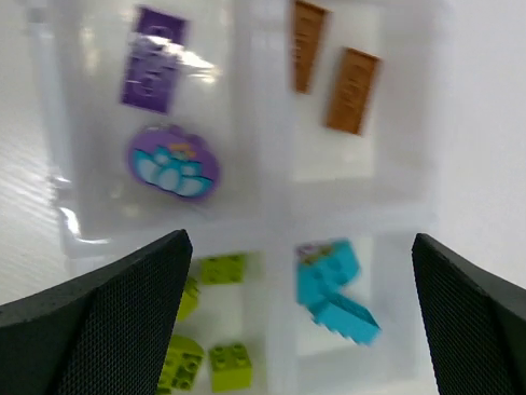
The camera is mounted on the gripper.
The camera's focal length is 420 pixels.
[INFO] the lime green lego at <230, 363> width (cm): 3.2
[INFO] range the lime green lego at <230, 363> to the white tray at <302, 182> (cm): 15.7
